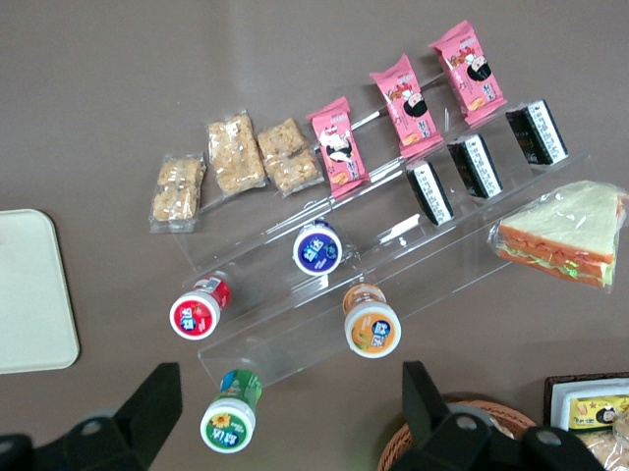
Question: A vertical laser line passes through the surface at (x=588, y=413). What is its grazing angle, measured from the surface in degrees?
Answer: 88

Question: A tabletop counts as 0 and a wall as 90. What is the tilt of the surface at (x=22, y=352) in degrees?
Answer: 1

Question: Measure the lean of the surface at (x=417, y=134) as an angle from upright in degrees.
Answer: 83

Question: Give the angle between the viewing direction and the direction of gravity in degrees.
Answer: 9

